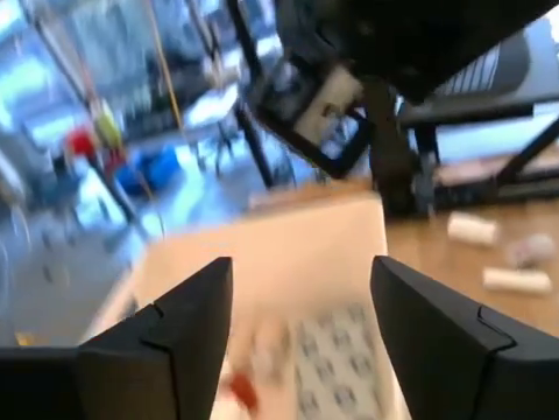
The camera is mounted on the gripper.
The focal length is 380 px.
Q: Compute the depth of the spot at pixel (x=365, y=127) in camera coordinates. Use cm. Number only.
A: 16.9
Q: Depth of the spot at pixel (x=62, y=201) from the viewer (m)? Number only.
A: 3.195
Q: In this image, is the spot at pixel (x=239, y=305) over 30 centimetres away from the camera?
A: yes
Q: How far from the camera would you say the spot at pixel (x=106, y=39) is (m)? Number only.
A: 3.442
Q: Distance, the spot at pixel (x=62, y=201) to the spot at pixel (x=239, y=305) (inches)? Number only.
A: 125.2
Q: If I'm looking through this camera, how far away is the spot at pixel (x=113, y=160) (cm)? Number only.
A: 344.8
